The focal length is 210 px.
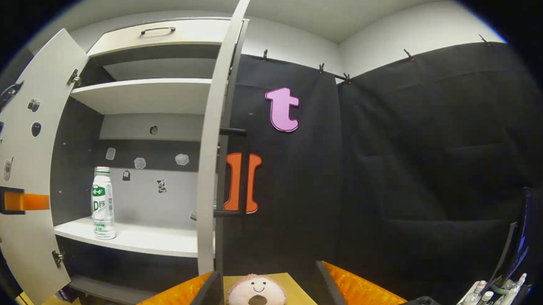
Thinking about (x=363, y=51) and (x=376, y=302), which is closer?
(x=376, y=302)

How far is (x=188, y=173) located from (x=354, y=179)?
0.887 meters

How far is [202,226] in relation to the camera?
6.85 inches

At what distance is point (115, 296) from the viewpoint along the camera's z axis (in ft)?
1.032

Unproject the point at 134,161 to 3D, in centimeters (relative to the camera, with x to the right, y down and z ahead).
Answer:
(-53.6, 1.7, 65.1)

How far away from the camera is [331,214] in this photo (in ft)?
3.512

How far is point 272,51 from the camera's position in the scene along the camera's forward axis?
1884 mm

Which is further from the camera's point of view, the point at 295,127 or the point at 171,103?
the point at 295,127

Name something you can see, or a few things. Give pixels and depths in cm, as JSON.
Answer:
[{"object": "bottle", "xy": [102, 204], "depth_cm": 34.6}, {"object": "pink plush toy", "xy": [256, 292], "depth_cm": 56.6}]

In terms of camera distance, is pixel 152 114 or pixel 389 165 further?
pixel 389 165

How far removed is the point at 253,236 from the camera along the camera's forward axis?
0.933m

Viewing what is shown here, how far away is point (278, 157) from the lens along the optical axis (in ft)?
3.440

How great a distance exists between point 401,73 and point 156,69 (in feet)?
4.149

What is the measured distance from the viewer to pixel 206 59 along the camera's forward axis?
0.634 meters

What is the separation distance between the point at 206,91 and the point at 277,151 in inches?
23.07

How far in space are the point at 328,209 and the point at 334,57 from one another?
215.0 centimetres

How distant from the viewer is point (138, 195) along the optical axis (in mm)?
631

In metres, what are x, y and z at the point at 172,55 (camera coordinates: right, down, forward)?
(-0.339, -0.414, 0.571)
